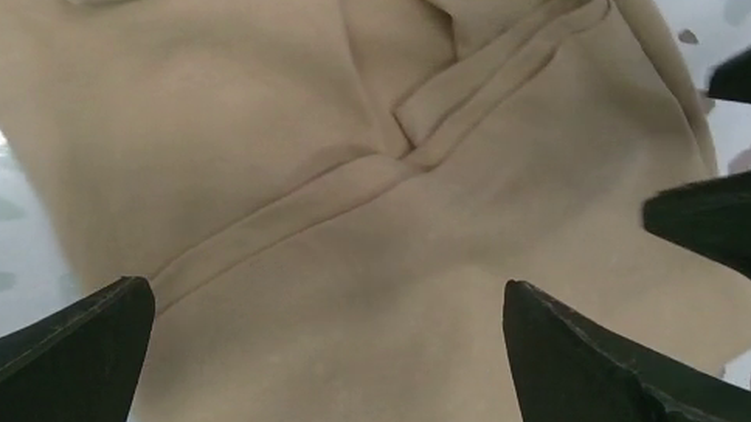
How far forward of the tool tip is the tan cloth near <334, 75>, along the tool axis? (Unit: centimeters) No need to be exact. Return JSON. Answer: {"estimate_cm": 9}
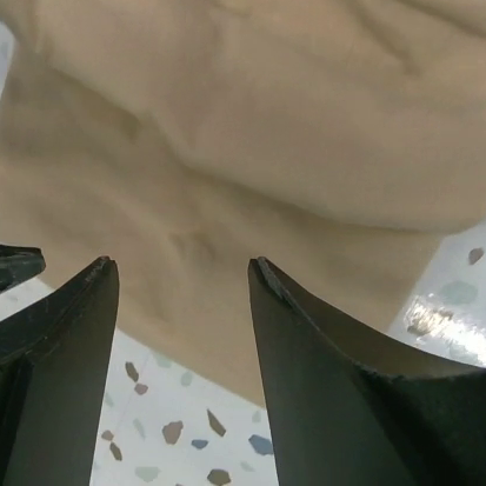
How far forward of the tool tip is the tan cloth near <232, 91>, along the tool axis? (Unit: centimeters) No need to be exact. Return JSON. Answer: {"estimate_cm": 7}
